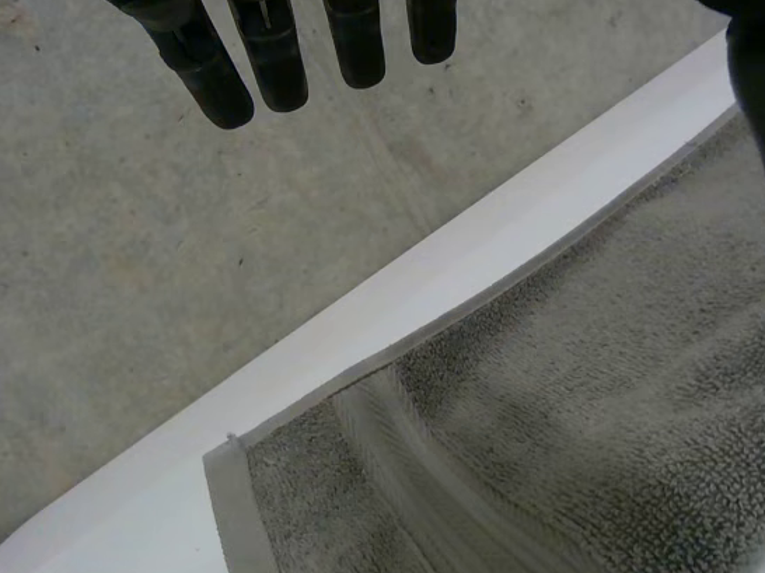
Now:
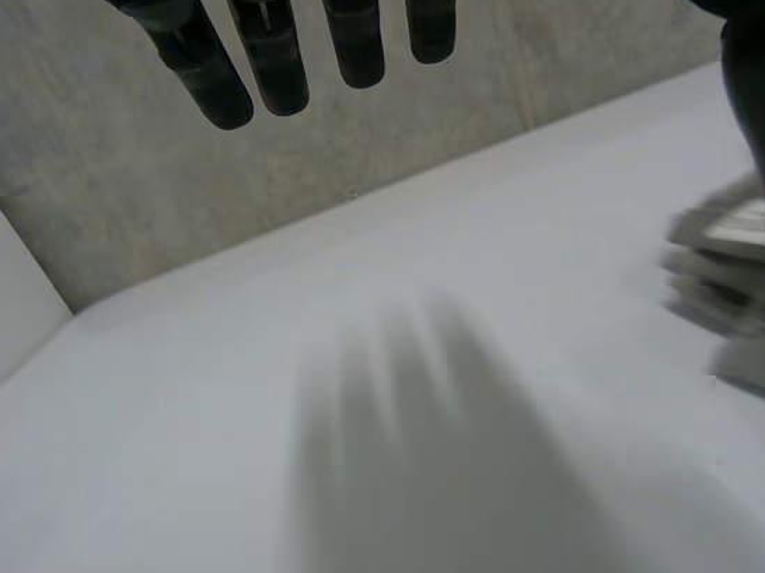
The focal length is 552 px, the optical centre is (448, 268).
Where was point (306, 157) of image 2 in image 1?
[220, 314]
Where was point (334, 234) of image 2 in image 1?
[270, 382]
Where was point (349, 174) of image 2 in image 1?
[267, 319]
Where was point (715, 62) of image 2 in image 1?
[565, 141]
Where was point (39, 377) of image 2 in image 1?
out of view
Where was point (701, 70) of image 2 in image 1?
[556, 148]
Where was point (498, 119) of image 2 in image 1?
[396, 233]
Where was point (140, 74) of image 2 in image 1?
[29, 276]
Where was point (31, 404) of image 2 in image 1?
out of view
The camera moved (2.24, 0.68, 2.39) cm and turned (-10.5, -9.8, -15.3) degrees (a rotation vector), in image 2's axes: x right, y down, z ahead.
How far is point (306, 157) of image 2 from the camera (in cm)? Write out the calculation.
In image 1: (220, 314)
Lens distortion: small
Without the rotation = (220, 314) rotated by (10.5, 9.8, 15.3) degrees = (331, 167)
Parallax in x = 331 - 306 = 25 px
Pixels from centre = 331 - 448 = -117 px
Depth = (focal length * move right - pixels from centre * move ahead) / parallax = (552 * 2.24 - (-117) * 2.39) / 25 = (1236.48 - (-279.63)) / 25 = 1516.11 / 25 = 60.6 cm
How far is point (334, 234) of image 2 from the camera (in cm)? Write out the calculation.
In image 1: (270, 382)
Lens distortion: small
Without the rotation = (270, 382) rotated by (10.5, 9.8, 15.3) degrees = (361, 242)
Parallax in x = 361 - 334 = 27 px
Pixels from centre = 361 - 448 = -87 px
Depth = (focal length * move right - pixels from centre * move ahead) / parallax = (552 * 2.24 - (-87) * 2.39) / 27 = (1236.48 - (-207.93)) / 27 = 1444.41 / 27 = 53.5 cm
